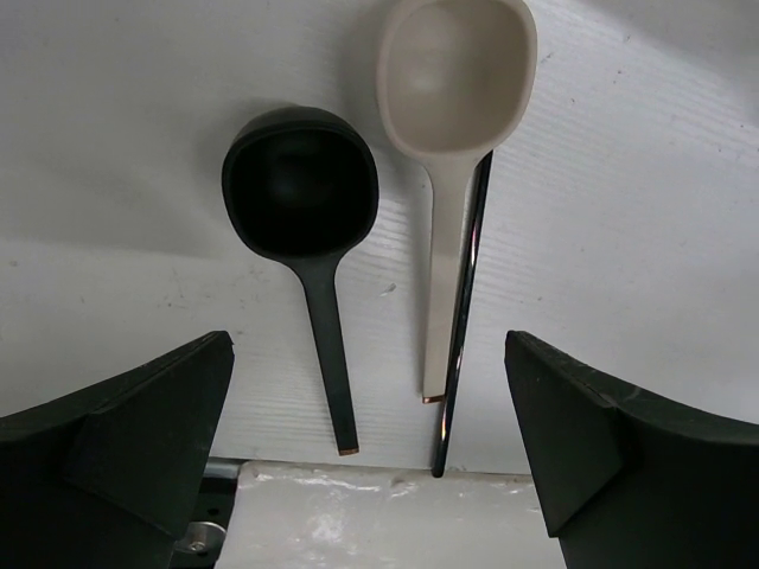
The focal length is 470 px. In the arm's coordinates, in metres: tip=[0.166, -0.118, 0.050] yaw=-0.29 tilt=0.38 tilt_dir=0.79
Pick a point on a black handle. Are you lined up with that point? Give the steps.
Black handle: pixel (317, 275)
Where the gripper would land: (347, 275)
Gap right in the picture: about -0.013 m
Gap up in the picture: about 0.016 m
Picture right, in the arm's axes = (cos(yaw), sin(yaw)) = (cos(-0.29), sin(-0.29)) = (0.958, -0.286)
Picture up, in the arm's axes = (-sin(yaw), cos(yaw)) = (0.286, 0.958)
Move = gap right * picture right + gap up * picture up = -0.013 * (0.958, -0.286) + 0.016 * (0.286, 0.958) = (-0.008, 0.019) m
Goal = tip + move = (0.166, -0.118) + (-0.008, 0.019) = (0.158, -0.099) m
Length of the move = sqrt((-0.008)^2 + 0.019^2) = 0.021 m
Lined up (within 0.02 m)? 0.021 >= 0.02, so no
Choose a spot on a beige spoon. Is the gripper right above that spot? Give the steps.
Beige spoon: pixel (457, 58)
Where the gripper would land: (347, 275)
Gap right in the picture: about 0.035 m
Gap up in the picture: about 0.078 m
Picture right, in the arm's axes = (cos(yaw), sin(yaw)) = (cos(-0.29), sin(-0.29)) = (0.958, -0.286)
Picture up, in the arm's axes = (-sin(yaw), cos(yaw)) = (0.286, 0.958)
Move = gap right * picture right + gap up * picture up = 0.035 * (0.958, -0.286) + 0.078 * (0.286, 0.958) = (0.056, 0.065) m
Goal = tip + move = (0.166, -0.118) + (0.056, 0.065) = (0.222, -0.053) m
Length of the move = sqrt(0.056^2 + 0.065^2) = 0.086 m
Lined up (within 0.02 m)? 0.086 >= 0.02, so no
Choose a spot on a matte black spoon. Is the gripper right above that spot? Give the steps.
Matte black spoon: pixel (299, 178)
Where the gripper would land: (347, 275)
Gap right in the picture: about -0.015 m
Gap up in the picture: about 0.048 m
Picture right, in the arm's axes = (cos(yaw), sin(yaw)) = (cos(-0.29), sin(-0.29)) = (0.958, -0.286)
Picture up, in the arm's axes = (-sin(yaw), cos(yaw)) = (0.286, 0.958)
Move = gap right * picture right + gap up * picture up = -0.015 * (0.958, -0.286) + 0.048 * (0.286, 0.958) = (-0.001, 0.050) m
Goal = tip + move = (0.166, -0.118) + (-0.001, 0.050) = (0.165, -0.068) m
Length of the move = sqrt((-0.001)^2 + 0.050^2) = 0.050 m
Lined up (within 0.02 m)? 0.050 >= 0.02, so no
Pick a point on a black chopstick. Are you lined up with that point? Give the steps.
Black chopstick: pixel (454, 360)
Where the gripper would land: (347, 275)
Gap right in the picture: about 0.048 m
Gap up in the picture: about -0.053 m
Picture right, in the arm's axes = (cos(yaw), sin(yaw)) = (cos(-0.29), sin(-0.29)) = (0.958, -0.286)
Picture up, in the arm's axes = (-sin(yaw), cos(yaw)) = (0.286, 0.958)
Move = gap right * picture right + gap up * picture up = 0.048 * (0.958, -0.286) + (-0.053) * (0.286, 0.958) = (0.031, -0.065) m
Goal = tip + move = (0.166, -0.118) + (0.031, -0.065) = (0.197, -0.183) m
Length of the move = sqrt(0.031^2 + (-0.065)^2) = 0.072 m
Lined up (within 0.02 m)? 0.072 >= 0.02, so no
